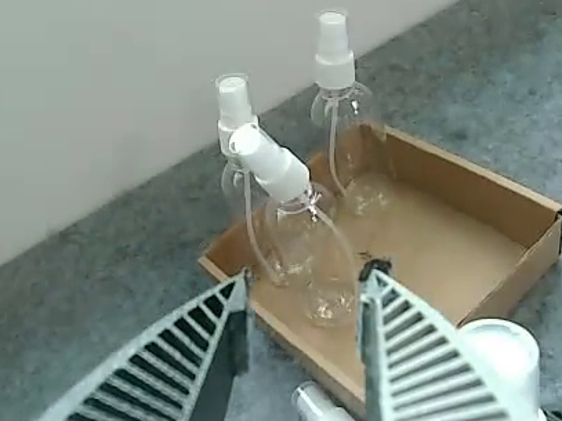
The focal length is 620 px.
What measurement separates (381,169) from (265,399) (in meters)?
0.179

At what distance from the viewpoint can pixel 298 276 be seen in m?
0.409

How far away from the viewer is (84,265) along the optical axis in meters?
0.476

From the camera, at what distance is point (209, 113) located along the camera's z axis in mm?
519

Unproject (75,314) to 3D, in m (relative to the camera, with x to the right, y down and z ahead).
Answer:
(-0.147, 0.074, 0.445)

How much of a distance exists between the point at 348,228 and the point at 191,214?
128 millimetres

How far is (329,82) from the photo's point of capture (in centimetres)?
35.5

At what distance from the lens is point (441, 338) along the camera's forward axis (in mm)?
108

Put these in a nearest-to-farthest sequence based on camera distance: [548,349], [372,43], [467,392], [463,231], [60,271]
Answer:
[467,392], [548,349], [463,231], [60,271], [372,43]

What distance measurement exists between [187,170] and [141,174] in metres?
0.039

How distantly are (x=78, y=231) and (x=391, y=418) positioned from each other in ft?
1.482

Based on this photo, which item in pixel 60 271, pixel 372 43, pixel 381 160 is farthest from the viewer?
pixel 372 43

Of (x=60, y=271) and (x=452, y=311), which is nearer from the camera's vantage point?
(x=452, y=311)

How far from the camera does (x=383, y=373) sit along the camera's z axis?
102 millimetres

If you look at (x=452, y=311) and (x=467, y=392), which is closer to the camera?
(x=467, y=392)

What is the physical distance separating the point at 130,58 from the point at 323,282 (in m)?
0.221

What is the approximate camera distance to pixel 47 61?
1.427ft

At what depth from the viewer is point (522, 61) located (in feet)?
1.600

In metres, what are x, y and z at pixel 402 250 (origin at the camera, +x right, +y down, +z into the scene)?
(0.077, 0.025, 0.399)

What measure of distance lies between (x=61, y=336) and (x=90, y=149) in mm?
146

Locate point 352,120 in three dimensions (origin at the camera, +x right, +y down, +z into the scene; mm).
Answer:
(44, -55, 384)

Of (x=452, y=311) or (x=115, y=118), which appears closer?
(x=452, y=311)

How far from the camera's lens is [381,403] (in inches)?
3.74
